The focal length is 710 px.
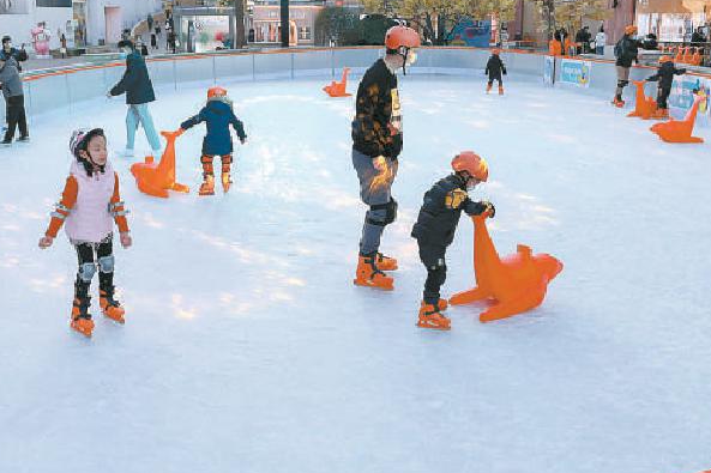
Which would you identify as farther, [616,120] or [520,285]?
[616,120]

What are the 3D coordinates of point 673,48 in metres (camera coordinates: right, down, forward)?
(11.84, -7.09, 26.12)

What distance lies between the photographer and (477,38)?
38.9m

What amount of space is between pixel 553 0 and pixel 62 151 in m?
27.5

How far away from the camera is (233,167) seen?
34.1 ft

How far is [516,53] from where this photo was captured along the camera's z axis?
22.5 m

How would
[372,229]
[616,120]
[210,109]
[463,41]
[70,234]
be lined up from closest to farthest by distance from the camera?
[70,234]
[372,229]
[210,109]
[616,120]
[463,41]

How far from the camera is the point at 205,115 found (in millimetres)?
8511

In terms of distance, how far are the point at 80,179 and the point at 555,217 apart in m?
5.22

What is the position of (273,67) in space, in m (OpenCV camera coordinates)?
(-2.71, -5.64, 22.99)

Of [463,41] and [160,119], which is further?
[463,41]

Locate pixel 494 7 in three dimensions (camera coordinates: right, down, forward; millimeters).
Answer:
(5904, -9809, 29494)

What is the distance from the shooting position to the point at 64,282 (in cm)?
615

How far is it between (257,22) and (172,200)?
41849mm

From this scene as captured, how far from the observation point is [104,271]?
17.1 ft

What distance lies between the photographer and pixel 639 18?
30.3m

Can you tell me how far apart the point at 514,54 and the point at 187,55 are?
10.4 metres

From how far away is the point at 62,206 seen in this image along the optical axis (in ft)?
15.9

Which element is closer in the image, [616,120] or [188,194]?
[188,194]

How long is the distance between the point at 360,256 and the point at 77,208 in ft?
7.54

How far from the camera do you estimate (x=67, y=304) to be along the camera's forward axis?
18.7 ft

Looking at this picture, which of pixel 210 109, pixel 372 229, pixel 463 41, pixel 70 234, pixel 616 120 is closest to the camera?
pixel 70 234

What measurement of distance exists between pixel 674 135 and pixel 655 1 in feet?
66.4
